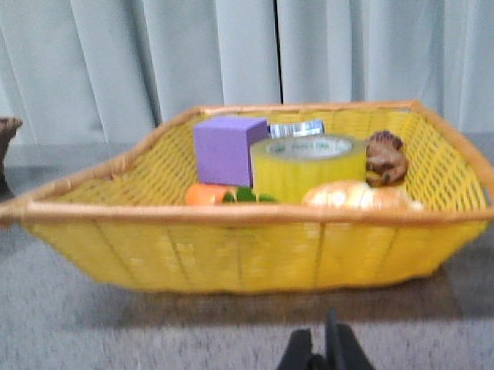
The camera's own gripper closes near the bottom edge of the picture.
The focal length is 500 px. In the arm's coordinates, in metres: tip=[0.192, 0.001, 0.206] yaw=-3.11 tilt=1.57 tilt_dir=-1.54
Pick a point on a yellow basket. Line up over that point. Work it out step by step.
Yellow basket: at (116, 217)
Spot straight below the gripper: below the picture
Gap right in the picture: about -0.109 m
Gap up in the picture: about 0.151 m
Picture right, in the arm's axes = (cos(yaw), sin(yaw)) = (cos(-3.11), sin(-3.11)) = (-1.000, -0.032)
Picture up, in the arm's axes = (-sin(yaw), cos(yaw)) = (0.032, -1.000)
Move = gap right * picture right + gap up * picture up = -0.109 * (-1.000, -0.032) + 0.151 * (0.032, -1.000) = (0.114, -0.148) m
Goal = tip + move = (0.192, 0.001) + (0.114, -0.148) = (0.306, -0.147) m
Distance to move = sqrt(0.114^2 + (-0.148)^2) = 0.187 m
Already lined up (within 0.02 m)? 0.187 >= 0.02, so no
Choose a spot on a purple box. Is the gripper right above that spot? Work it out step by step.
Purple box: at (223, 138)
Spot straight below the gripper: below the picture
Gap right in the picture: about -0.100 m
Gap up in the picture: about 0.407 m
Picture right, in the arm's axes = (cos(yaw), sin(yaw)) = (cos(-3.11), sin(-3.11)) = (-1.000, -0.032)
Picture up, in the arm's axes = (-sin(yaw), cos(yaw)) = (0.032, -1.000)
Move = gap right * picture right + gap up * picture up = -0.100 * (-1.000, -0.032) + 0.407 * (0.032, -1.000) = (0.113, -0.404) m
Goal = tip + move = (0.192, 0.001) + (0.113, -0.404) = (0.305, -0.403) m
Distance to move = sqrt(0.113^2 + (-0.404)^2) = 0.420 m
Lined up (within 0.02 m)? 0.420 >= 0.02, so no
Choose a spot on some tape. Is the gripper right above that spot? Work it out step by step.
Tape: at (288, 165)
Spot straight below the gripper: below the picture
Gap right in the picture: about -0.029 m
Gap up in the picture: about 0.323 m
Picture right, in the arm's axes = (cos(yaw), sin(yaw)) = (cos(-3.11), sin(-3.11)) = (-1.000, -0.032)
Picture up, in the arm's axes = (-sin(yaw), cos(yaw)) = (0.032, -1.000)
Move = gap right * picture right + gap up * picture up = -0.029 * (-1.000, -0.032) + 0.323 * (0.032, -1.000) = (0.039, -0.322) m
Goal = tip + move = (0.192, 0.001) + (0.039, -0.322) = (0.231, -0.321) m
Distance to move = sqrt(0.039^2 + (-0.322)^2) = 0.324 m
Lined up (within 0.02 m)? 0.324 >= 0.02, so no
